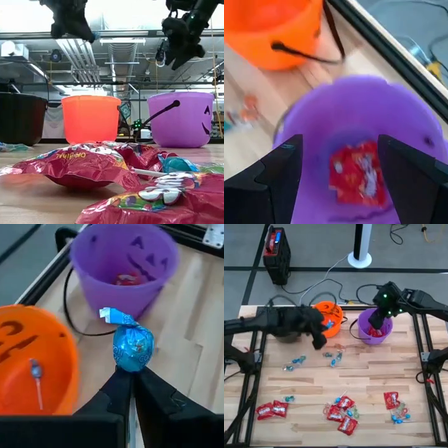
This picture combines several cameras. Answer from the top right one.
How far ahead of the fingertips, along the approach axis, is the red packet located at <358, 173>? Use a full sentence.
Counting only the direction the gripper points, the red packet located at <358, 173> is ahead of the jaw tips by 5.3 inches.
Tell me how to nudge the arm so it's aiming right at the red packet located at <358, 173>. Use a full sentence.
The end effector points straight at the red packet located at <358, 173> after shifting 1.3 inches right and 4.9 inches down.
